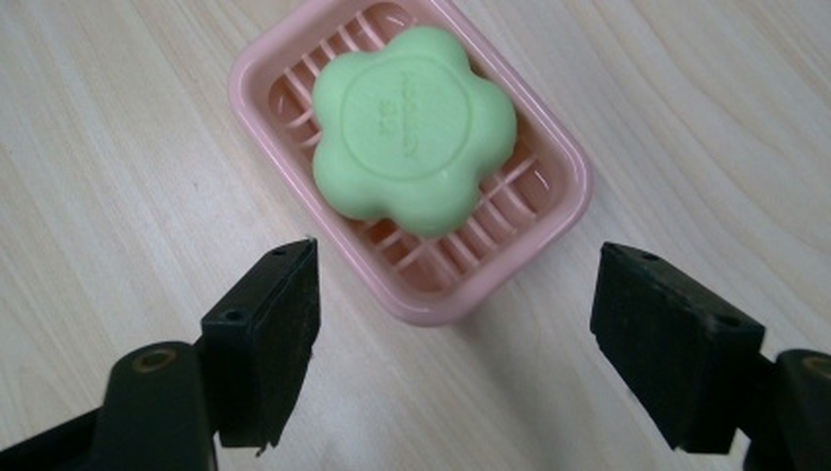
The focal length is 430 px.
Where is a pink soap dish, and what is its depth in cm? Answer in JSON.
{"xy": [432, 277], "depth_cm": 15.7}
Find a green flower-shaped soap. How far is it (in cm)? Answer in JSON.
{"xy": [416, 120], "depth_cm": 12.5}
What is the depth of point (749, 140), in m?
0.169
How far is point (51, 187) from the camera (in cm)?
18.7
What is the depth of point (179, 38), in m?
0.190
